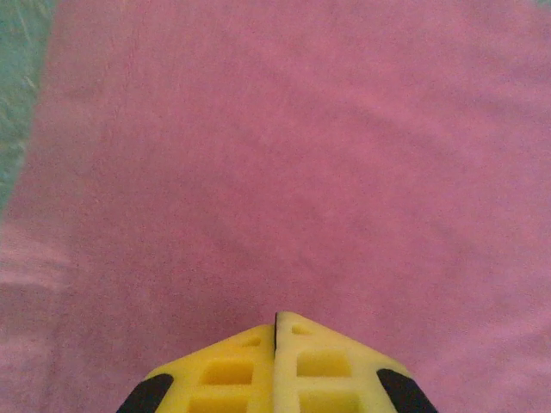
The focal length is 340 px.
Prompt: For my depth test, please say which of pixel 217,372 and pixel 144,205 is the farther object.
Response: pixel 144,205

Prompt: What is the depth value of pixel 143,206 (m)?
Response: 0.105

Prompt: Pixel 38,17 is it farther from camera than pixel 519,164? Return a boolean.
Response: false

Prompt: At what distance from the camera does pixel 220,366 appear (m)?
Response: 0.072

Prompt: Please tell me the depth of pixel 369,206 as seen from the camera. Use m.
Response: 0.115

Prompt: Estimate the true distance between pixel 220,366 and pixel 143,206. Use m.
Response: 0.056

